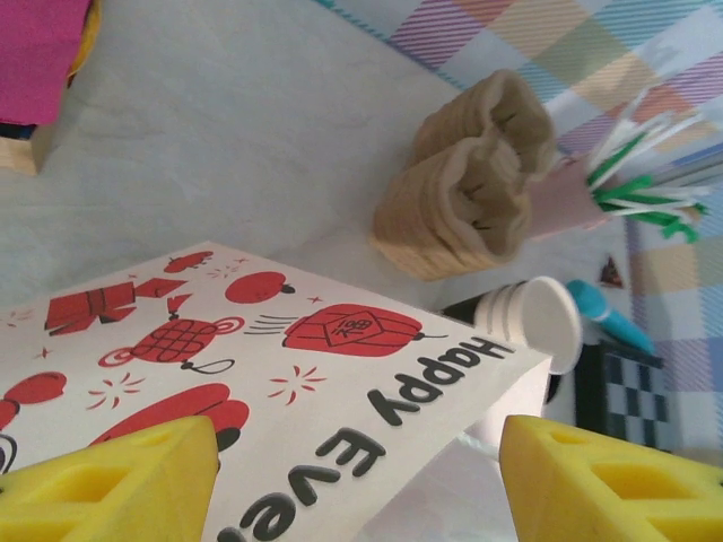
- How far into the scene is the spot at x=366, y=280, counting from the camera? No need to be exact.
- 48 centimeters.
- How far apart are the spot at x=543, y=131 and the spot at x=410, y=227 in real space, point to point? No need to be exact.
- 20 centimeters.
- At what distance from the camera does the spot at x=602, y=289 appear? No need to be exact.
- 73 centimeters.
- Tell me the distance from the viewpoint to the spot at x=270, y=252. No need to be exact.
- 42 centimeters.
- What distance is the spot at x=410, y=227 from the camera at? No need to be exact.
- 40 centimeters.
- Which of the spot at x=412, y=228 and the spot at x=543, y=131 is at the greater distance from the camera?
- The spot at x=543, y=131.
